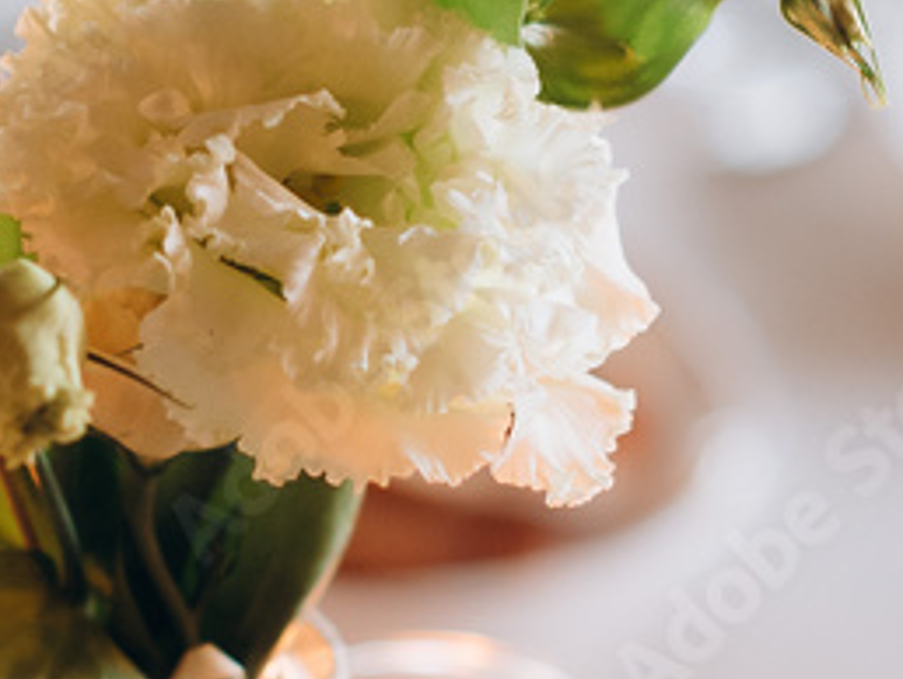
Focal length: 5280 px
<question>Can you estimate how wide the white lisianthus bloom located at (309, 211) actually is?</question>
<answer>For the white lisianthus bloom located at (309, 211), the width is 7 centimeters.</answer>
